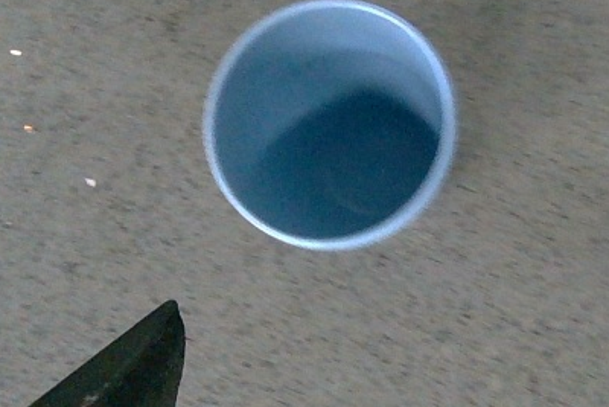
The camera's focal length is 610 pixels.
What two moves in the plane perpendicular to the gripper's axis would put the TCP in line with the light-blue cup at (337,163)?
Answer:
Left: 2.5 centimeters and down: 6.0 centimeters.
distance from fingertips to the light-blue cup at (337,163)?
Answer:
Approx. 18.8 centimeters.
